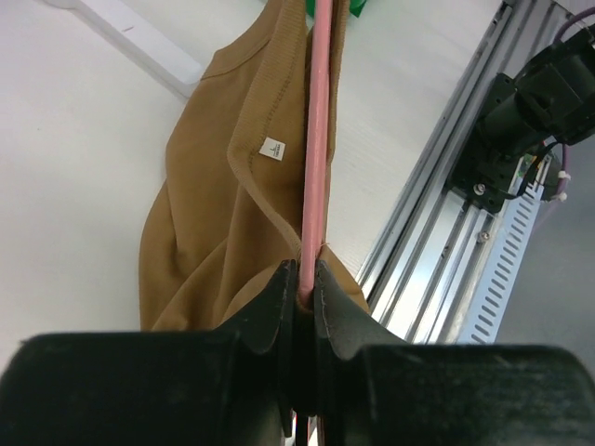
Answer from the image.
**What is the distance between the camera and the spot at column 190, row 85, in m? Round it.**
0.34 m

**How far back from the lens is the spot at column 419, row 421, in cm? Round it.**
3 cm

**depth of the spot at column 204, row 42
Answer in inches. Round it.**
15 in

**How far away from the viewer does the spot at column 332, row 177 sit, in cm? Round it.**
37 cm

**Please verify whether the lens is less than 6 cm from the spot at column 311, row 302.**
Nope

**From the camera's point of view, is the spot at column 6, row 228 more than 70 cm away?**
Nope

